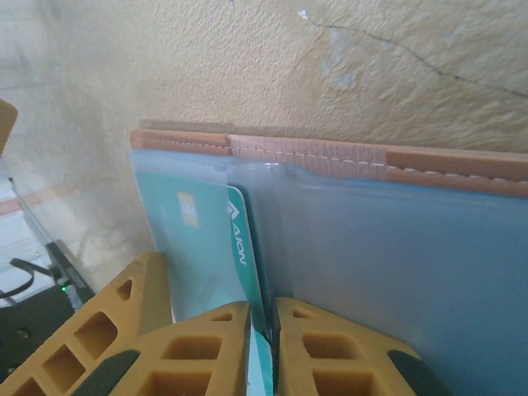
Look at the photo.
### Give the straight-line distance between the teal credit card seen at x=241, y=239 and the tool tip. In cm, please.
2.5

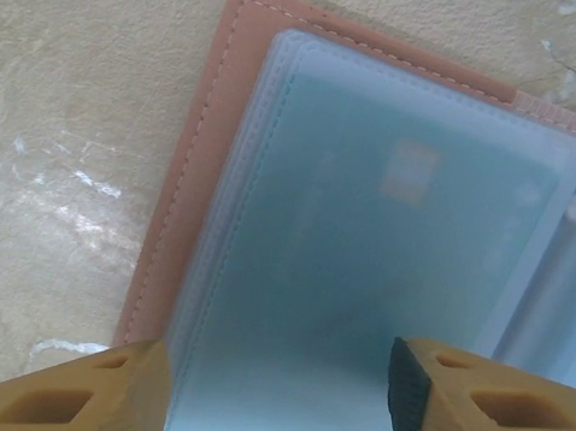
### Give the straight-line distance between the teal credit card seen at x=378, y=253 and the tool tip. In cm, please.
2.9

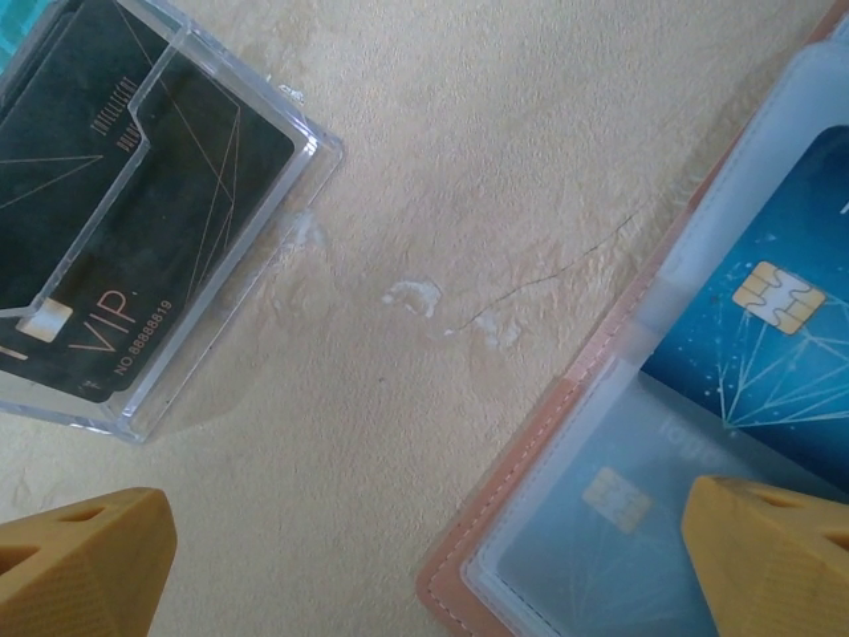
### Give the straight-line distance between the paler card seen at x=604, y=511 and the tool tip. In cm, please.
3.5

